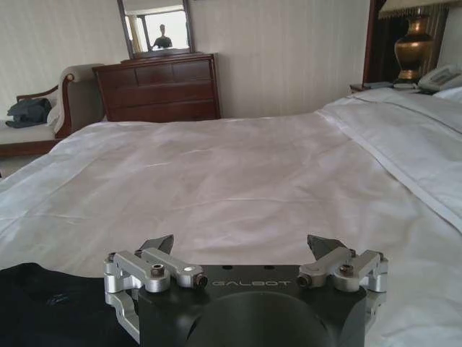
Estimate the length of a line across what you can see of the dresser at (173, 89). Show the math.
Physical size ≈ 113.0 cm
Edges: (102, 96), (216, 85)
Size in the image = √((216 - 102)² + (96 - 85)²) = 115 px
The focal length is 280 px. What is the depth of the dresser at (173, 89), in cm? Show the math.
Depth = focal length · physical size / size in the image = 280 · 113.0 / 115 = 275.1 cm
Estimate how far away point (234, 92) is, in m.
3.194
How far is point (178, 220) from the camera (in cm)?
55.5
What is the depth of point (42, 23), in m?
2.960
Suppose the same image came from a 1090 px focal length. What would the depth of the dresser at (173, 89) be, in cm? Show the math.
Depth = focal length · physical size / size in the image = 1090 · 113.0 / 115 = 1071.0 cm
